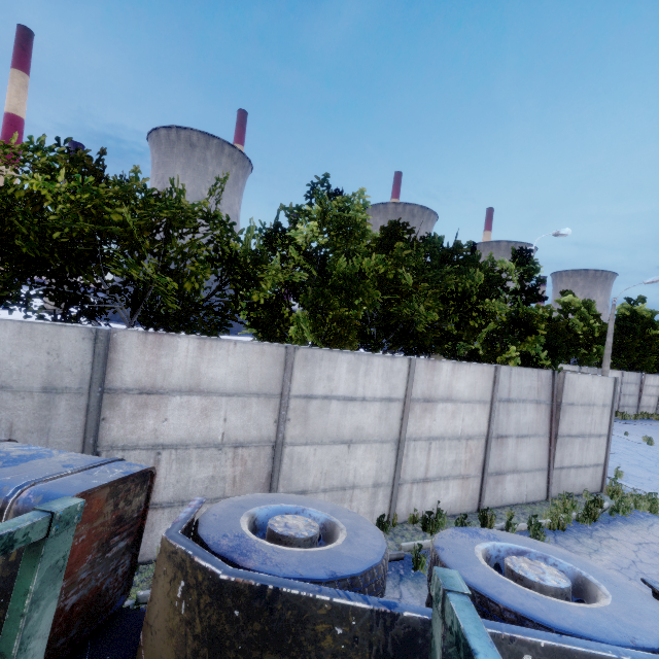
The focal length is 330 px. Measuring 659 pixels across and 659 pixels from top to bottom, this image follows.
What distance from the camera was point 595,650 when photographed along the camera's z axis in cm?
135

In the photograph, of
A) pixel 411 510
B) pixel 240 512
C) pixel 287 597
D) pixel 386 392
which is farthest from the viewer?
pixel 411 510

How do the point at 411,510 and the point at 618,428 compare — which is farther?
the point at 618,428

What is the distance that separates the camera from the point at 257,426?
5941 millimetres

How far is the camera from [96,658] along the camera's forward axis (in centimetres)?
177

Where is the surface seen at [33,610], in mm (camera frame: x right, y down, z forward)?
(-1053, 998, 1172)

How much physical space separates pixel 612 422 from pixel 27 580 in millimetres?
14018

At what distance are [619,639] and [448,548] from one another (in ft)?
2.90

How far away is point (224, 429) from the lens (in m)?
5.71

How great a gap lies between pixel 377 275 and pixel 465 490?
6.61 meters

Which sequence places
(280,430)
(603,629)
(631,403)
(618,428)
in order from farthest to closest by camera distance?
1. (631,403)
2. (618,428)
3. (280,430)
4. (603,629)

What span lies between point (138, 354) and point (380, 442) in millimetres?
4892

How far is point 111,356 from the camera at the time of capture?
16.3 feet

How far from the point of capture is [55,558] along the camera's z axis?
124 centimetres

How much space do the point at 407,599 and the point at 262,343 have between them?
15.7ft

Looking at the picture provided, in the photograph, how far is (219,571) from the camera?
1.51 meters

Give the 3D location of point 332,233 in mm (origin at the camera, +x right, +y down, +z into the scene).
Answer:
(65, -2431, 8320)

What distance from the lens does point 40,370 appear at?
453 cm

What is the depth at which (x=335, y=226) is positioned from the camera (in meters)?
8.05

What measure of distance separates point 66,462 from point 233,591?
1.44m

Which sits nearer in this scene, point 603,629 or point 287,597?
point 287,597

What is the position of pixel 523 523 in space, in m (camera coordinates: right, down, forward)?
(4.59, 4.59, 7.80)

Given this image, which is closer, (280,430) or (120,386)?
(120,386)
